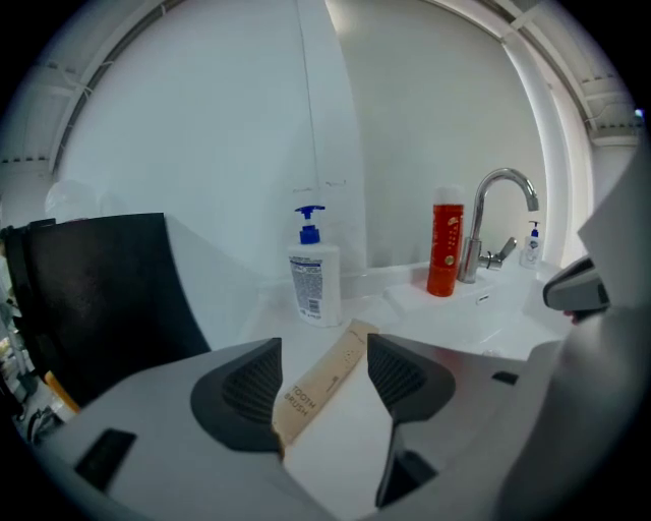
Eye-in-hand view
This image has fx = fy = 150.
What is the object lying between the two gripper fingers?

It is a tan paper packet with a toothbrush label printed on it.

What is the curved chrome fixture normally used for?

Running water into the sink

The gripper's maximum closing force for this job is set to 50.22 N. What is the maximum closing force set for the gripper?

The maximum closing force is set to 50.22 N.

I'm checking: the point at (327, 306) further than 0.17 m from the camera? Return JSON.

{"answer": true}

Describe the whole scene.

A gripper with two dark fingers is reaching over a white washbasin counter, around a paper packet. Behind it stand a white pump bottle with a blue top, a red bottle or can with a white cap, and a chrome faucet. A black panel-like object is on the left, and the walls around the basin are pale.

